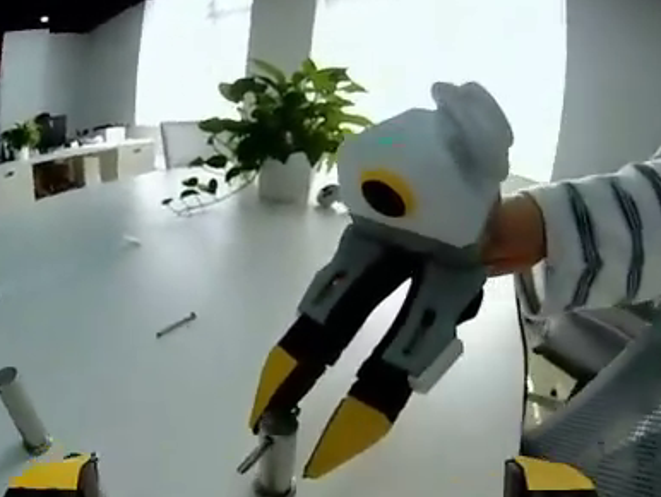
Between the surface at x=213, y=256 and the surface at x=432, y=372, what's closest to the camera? surface at x=432, y=372
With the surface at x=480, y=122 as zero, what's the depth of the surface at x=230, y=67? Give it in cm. 286.2
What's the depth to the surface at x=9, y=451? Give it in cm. 14.8
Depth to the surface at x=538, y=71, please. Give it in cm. 187.7
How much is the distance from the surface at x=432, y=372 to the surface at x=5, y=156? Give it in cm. 379.0
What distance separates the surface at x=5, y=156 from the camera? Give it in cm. 227.5
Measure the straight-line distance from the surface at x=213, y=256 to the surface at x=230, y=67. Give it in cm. 310.7
